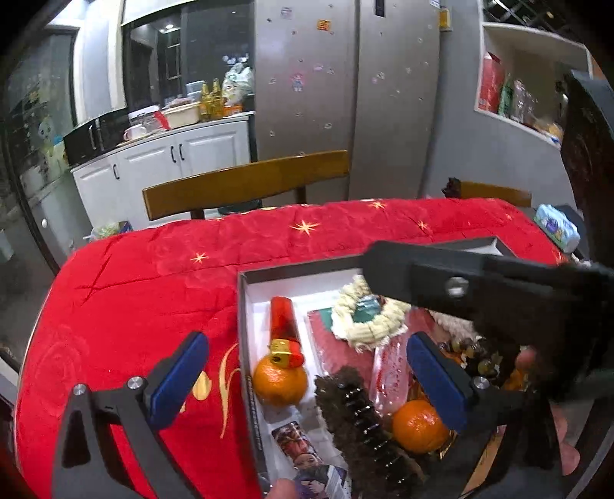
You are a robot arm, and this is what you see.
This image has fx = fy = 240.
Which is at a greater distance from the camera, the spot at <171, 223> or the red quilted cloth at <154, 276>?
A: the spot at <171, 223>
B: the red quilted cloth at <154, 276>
A
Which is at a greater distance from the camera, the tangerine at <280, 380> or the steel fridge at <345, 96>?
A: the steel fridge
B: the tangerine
A
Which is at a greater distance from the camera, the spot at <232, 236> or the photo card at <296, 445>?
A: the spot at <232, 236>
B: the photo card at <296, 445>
A
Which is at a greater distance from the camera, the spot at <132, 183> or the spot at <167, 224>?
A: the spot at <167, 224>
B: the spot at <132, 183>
B
